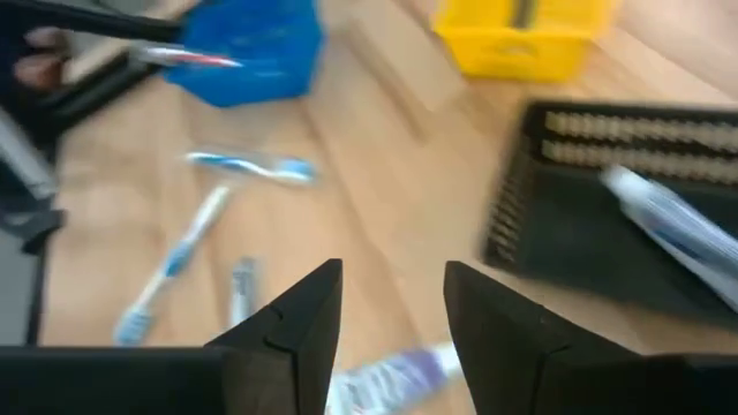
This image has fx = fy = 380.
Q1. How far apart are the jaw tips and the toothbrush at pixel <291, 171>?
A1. 242 mm

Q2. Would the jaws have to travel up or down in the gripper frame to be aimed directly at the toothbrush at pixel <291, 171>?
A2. down

